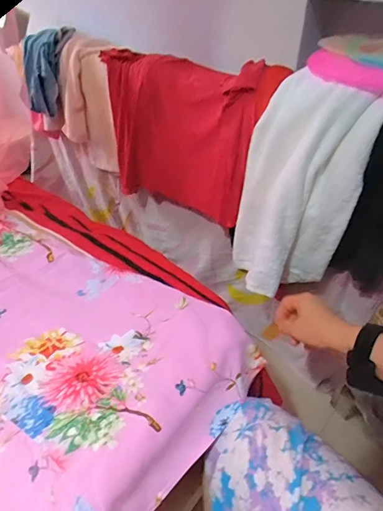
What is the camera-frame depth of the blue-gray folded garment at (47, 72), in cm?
106.4
